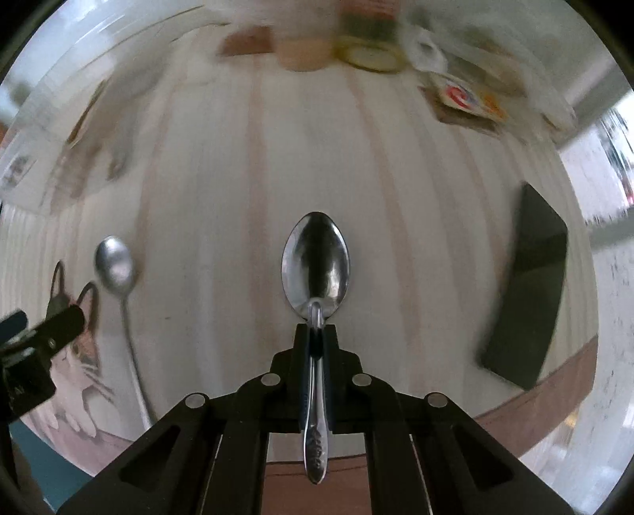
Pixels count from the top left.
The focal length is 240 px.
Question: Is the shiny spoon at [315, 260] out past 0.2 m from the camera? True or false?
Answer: False.

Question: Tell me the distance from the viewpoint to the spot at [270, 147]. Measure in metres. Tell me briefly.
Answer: I'd estimate 0.152 m.

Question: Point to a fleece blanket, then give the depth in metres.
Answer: I can't answer that: there isn't a fleece blanket in the photo.

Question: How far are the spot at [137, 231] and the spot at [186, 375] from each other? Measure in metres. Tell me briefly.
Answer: roughly 0.106 m

